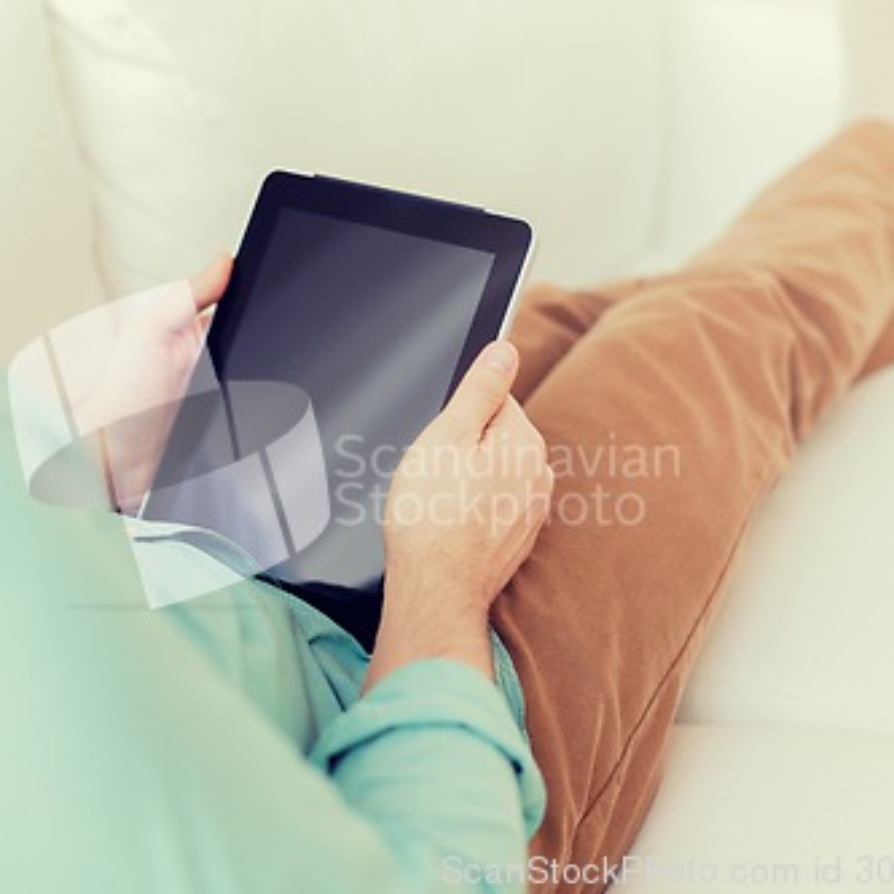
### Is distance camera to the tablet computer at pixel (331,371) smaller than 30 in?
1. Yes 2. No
2.

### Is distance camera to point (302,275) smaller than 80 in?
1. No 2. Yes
2.

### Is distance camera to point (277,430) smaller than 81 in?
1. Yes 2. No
1.

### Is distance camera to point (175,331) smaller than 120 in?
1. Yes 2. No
1.

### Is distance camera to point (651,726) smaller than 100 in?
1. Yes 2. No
1.

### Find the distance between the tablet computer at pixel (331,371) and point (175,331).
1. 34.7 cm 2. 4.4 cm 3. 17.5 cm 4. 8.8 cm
4.

